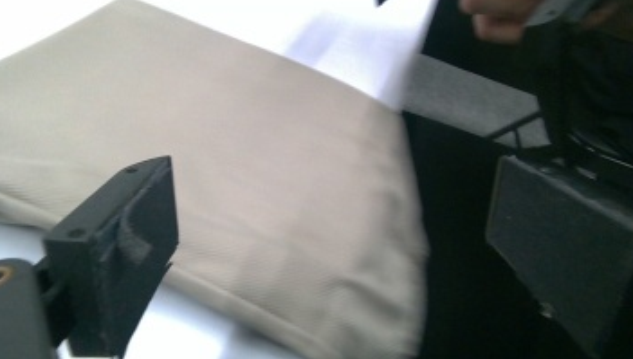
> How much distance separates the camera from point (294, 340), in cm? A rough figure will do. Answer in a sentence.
The range from the camera to point (294, 340) is 14cm.
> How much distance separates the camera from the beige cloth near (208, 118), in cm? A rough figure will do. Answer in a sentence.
The range from the camera to the beige cloth near (208, 118) is 21cm.
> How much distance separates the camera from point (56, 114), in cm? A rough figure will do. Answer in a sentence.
The range from the camera to point (56, 114) is 19cm.
